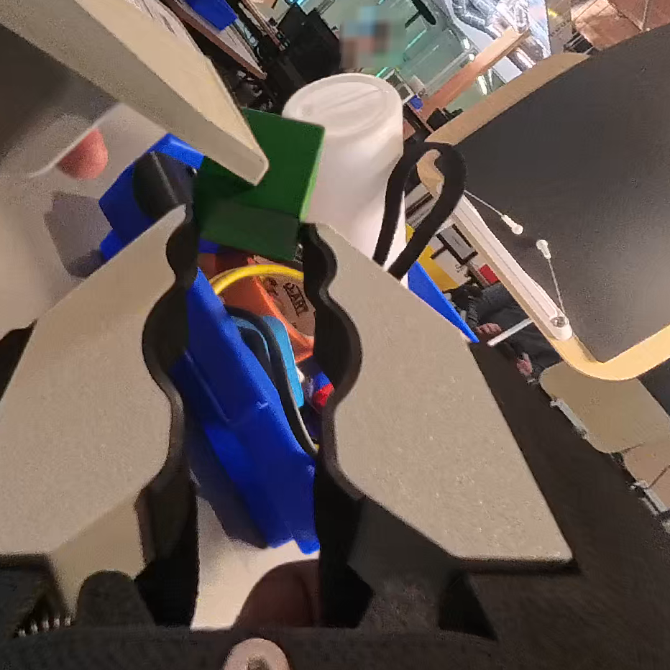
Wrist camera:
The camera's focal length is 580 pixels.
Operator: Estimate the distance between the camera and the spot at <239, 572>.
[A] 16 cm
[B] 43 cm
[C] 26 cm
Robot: C
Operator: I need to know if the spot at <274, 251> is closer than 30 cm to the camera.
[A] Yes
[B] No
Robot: A
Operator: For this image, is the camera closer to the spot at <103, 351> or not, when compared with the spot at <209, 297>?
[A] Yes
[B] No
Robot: A
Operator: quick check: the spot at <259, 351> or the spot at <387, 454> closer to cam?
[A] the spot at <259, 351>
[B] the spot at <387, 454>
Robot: B
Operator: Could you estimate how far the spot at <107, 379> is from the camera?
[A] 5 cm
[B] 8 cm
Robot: B
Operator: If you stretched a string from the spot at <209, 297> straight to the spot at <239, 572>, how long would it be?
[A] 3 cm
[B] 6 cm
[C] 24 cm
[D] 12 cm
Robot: D
